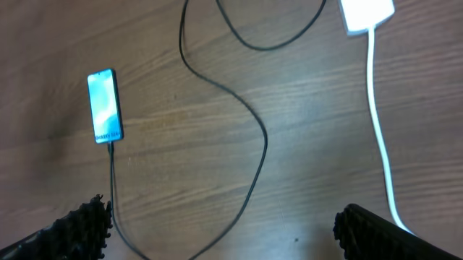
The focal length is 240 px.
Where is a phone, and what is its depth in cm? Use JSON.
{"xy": [102, 81], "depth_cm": 51.5}
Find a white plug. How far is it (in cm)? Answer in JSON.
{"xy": [365, 13], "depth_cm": 34.2}
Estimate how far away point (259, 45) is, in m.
0.417
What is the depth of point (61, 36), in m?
0.567
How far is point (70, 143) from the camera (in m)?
0.558
